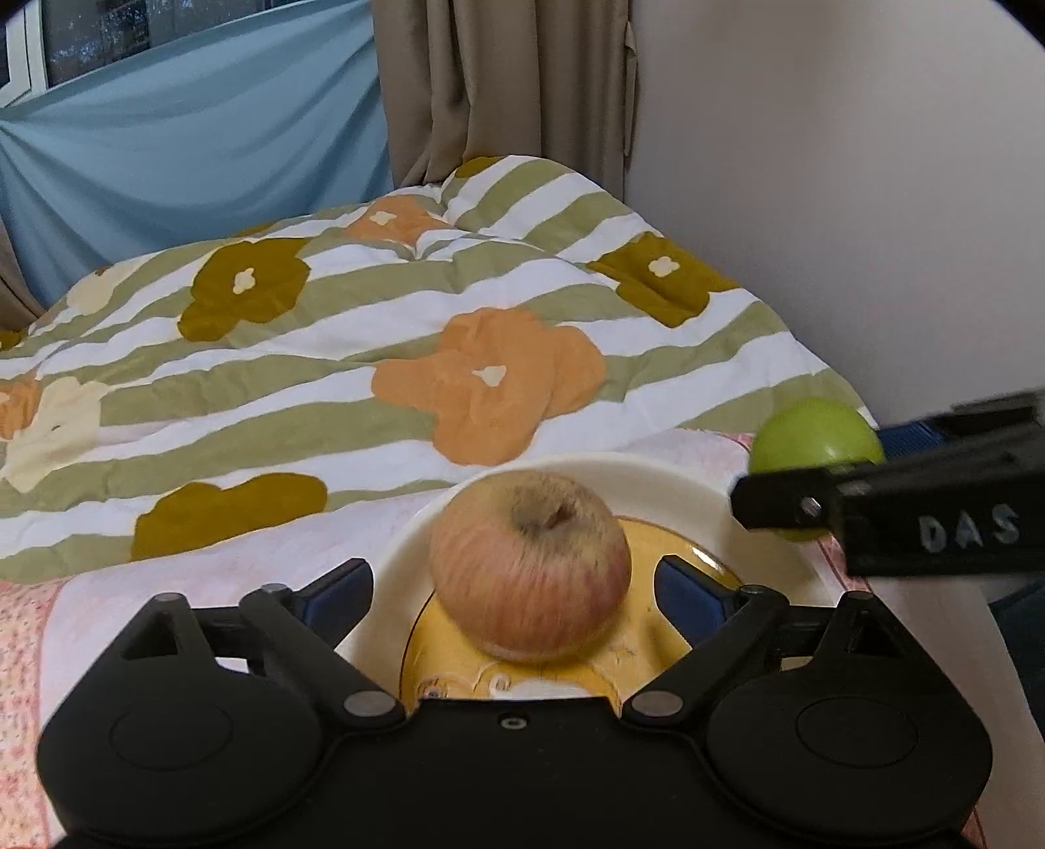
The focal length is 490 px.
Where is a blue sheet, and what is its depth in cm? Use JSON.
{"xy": [212, 134], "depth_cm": 85.8}
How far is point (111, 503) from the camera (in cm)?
46.7
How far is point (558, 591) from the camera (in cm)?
14.8
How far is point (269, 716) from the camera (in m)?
0.053
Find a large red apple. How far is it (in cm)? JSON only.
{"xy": [528, 552], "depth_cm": 15.1}
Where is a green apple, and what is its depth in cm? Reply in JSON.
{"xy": [818, 432], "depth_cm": 13.5}
